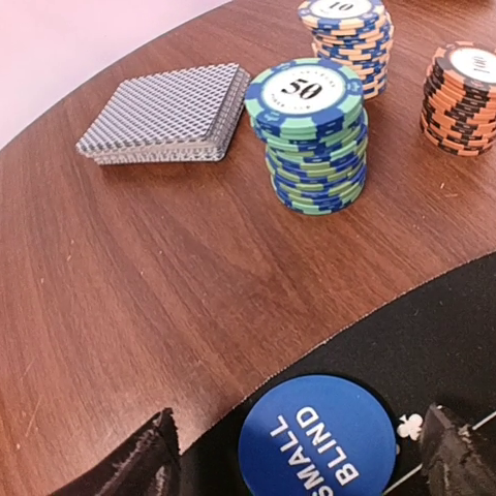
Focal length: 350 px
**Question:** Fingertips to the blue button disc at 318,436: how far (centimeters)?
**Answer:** 0.7 cm

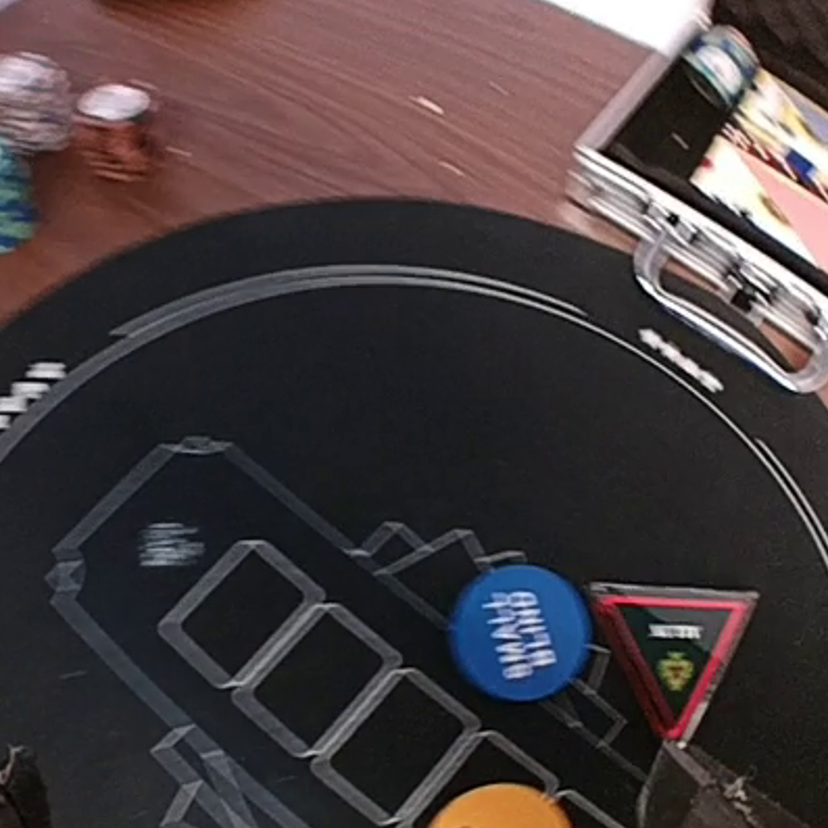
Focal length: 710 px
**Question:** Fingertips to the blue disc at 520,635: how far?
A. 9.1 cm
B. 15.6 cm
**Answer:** B

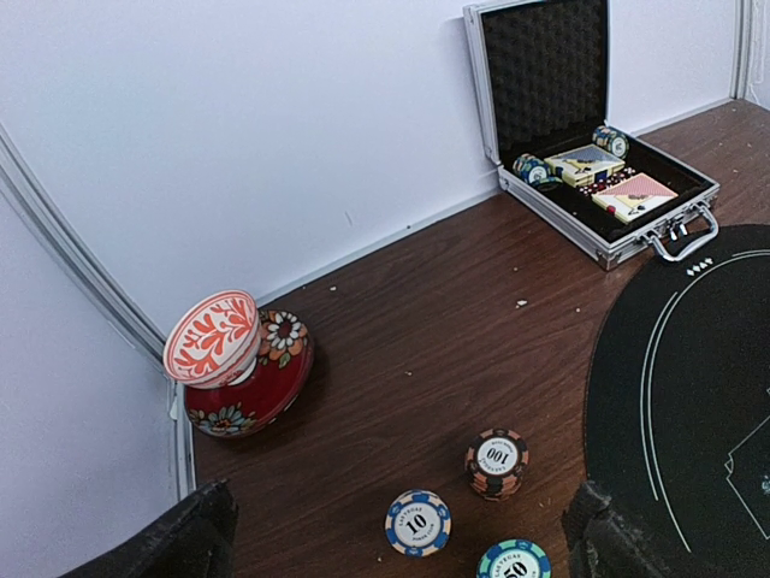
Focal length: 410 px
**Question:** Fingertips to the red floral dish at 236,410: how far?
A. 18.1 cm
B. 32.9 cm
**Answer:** B

